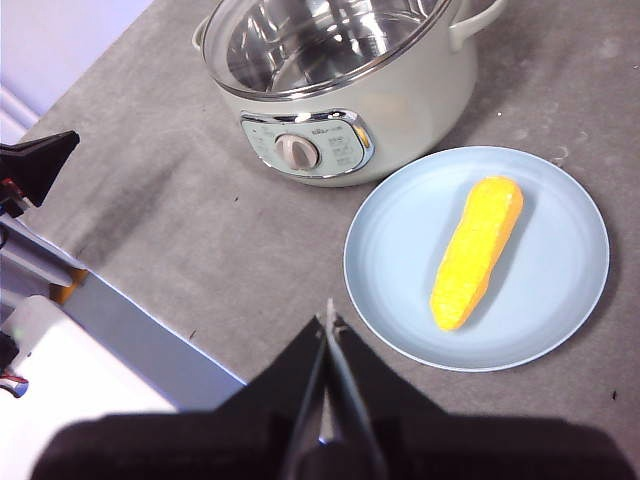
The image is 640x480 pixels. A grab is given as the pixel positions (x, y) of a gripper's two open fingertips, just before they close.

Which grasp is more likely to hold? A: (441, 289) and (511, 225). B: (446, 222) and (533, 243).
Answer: B

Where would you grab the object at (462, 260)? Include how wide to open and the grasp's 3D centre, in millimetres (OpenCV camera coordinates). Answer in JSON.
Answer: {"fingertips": [[440, 251], [511, 272]], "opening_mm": 58, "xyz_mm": [119, 19, 366]}

